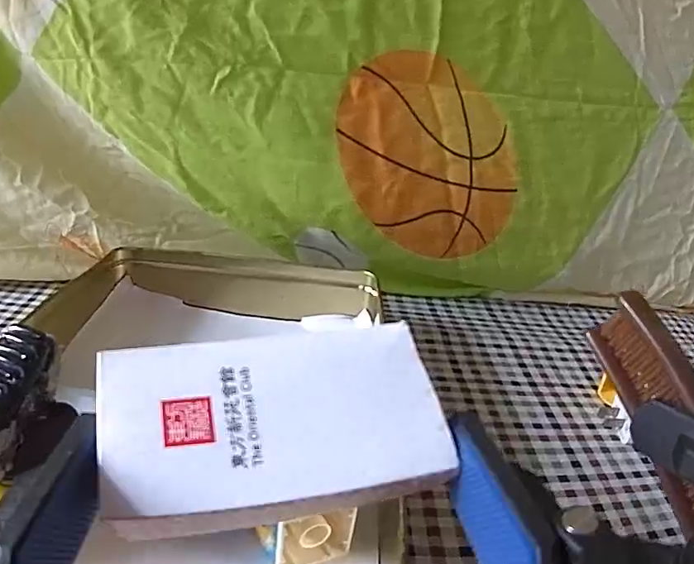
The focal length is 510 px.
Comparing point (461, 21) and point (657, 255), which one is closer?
point (461, 21)

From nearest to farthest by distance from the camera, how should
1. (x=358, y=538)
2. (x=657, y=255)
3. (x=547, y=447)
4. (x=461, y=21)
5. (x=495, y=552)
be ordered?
(x=495, y=552)
(x=358, y=538)
(x=547, y=447)
(x=461, y=21)
(x=657, y=255)

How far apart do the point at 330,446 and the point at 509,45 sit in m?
0.358

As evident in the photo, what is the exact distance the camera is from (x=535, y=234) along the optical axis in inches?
16.46

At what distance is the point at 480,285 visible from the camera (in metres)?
0.446

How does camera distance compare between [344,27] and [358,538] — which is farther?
[344,27]

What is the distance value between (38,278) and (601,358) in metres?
0.421

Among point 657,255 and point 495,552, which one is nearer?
point 495,552

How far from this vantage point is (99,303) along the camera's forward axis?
1.089 ft

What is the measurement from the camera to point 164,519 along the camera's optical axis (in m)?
0.088

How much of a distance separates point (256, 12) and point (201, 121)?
90 millimetres

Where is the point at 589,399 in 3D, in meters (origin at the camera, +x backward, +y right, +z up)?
(-0.329, 0.177, -0.083)

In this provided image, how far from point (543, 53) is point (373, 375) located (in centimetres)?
35.5

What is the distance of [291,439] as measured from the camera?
10.2 centimetres

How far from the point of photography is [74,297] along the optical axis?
299 millimetres

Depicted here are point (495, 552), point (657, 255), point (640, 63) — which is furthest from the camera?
point (657, 255)

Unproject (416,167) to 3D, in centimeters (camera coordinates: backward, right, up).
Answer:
(-37.7, 5.4, 8.7)

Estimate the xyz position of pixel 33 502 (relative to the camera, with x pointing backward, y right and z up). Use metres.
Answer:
(-0.070, -0.054, -0.040)

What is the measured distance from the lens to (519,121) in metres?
0.377

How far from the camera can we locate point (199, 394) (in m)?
0.104

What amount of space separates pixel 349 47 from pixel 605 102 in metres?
0.230

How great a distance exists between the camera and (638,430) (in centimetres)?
14.0

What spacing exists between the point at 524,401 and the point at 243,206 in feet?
0.833
